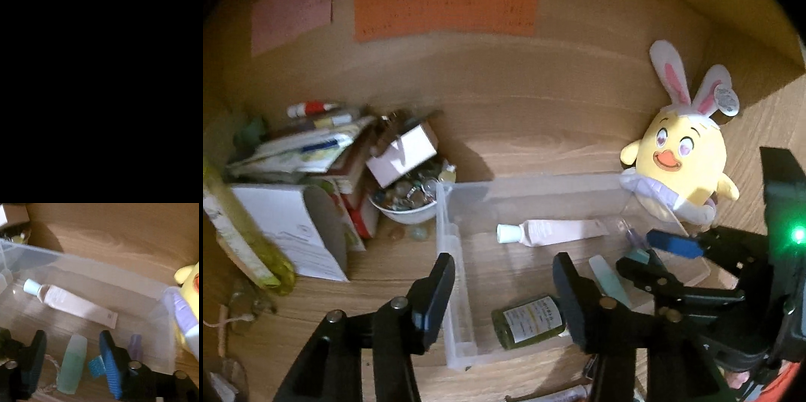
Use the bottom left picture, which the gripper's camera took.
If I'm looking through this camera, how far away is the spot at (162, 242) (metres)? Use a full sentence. In this image, the depth of the spot at (162, 242) is roughly 0.248 m.
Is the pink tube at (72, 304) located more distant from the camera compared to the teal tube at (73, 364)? Yes.
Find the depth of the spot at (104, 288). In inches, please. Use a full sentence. In this image, the depth of the spot at (104, 288) is roughly 8.6 in.
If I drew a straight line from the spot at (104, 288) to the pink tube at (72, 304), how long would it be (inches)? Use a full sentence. A string stretched from the spot at (104, 288) to the pink tube at (72, 304) would measure 2.0 in.
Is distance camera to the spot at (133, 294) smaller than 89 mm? No.
